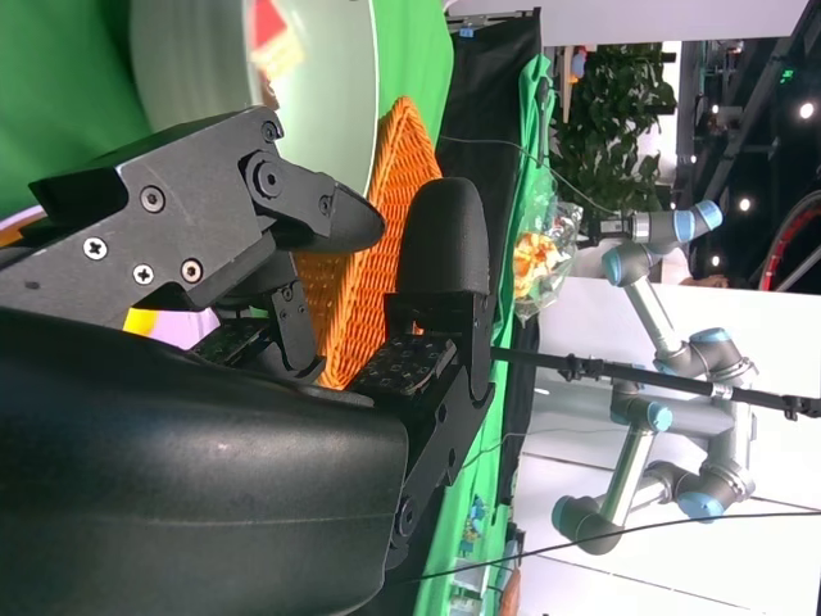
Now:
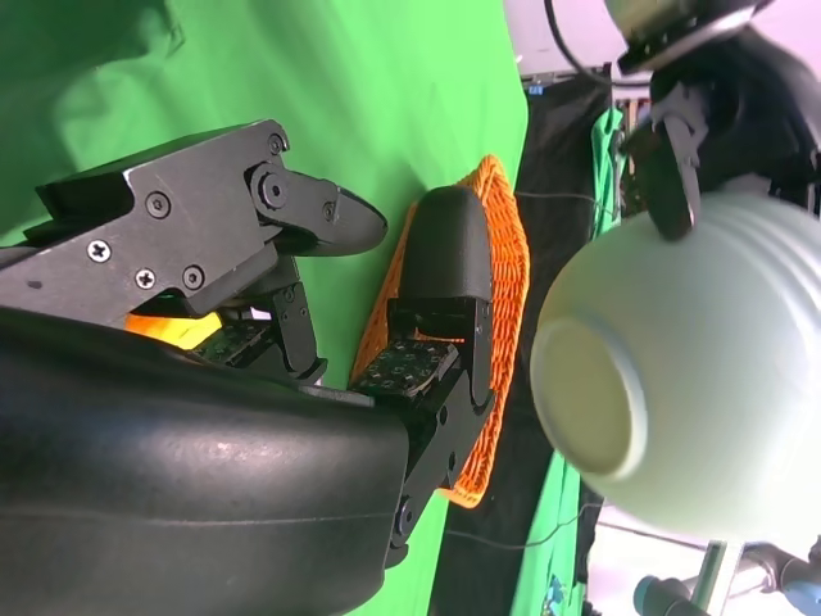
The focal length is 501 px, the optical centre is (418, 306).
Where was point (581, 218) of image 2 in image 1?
[507, 164]
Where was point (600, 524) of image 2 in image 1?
[525, 454]
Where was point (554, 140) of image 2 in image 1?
[484, 85]
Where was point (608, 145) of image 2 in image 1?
[535, 92]
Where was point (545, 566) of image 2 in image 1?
[468, 487]
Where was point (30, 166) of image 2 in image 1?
out of view
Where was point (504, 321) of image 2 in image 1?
hidden
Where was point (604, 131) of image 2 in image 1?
[532, 77]
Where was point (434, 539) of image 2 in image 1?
hidden
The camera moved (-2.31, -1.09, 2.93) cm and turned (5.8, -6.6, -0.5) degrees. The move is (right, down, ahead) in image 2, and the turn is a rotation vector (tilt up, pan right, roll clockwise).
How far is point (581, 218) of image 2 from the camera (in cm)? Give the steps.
Match in image 1: (507, 164)
Lens distortion: small
Without the rotation = (507, 164) rotated by (-5.8, 6.6, 0.5) degrees = (566, 215)
Parallax in x = 566 − 581 = -15 px
Pixels from centre = 566 − 418 = 148 px
Depth = (focal length × move right − pixels from centre × move ahead) / parallax = (501 × (-2.31) − 148 × 2.93) / (-15) = (-1157.31 − 433.64) / (-15) = -1590.95 / (-15) = 106.1 cm
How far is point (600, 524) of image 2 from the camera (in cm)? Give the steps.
Match in image 1: (525, 454)
Lens distortion: small
Without the rotation = (525, 454) rotated by (-5.8, 6.6, 0.5) degrees = (591, 518)
Parallax in x = 591 − 600 = -9 px, too small to triangulate
Depth ≈ 178.8 cm
